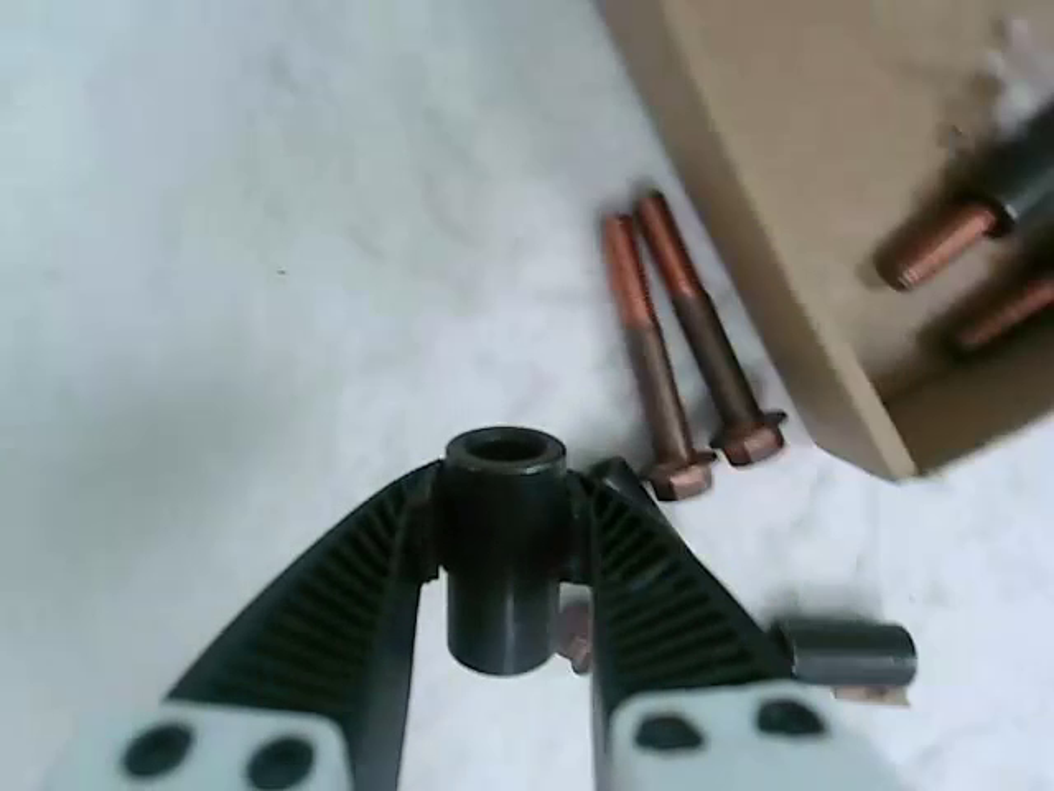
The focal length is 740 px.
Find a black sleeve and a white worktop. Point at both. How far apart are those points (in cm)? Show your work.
Black sleeve: pixel (498, 569), depth ≈ 11.8 cm
White worktop: pixel (249, 216), depth ≈ 18.5 cm
Offset across the image ≈ 9.8 cm
Depth offset = 18.5 - 11.8 = 6.7 cm
Straight-line distance = √(offset across the image² + depth offset²) = √(9.8² + 6.7²) = 11.9 cm
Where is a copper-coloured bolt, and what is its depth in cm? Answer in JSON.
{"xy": [646, 353], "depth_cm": 19.0}
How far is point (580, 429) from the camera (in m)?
0.20
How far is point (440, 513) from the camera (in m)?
0.12
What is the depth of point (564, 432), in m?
0.20
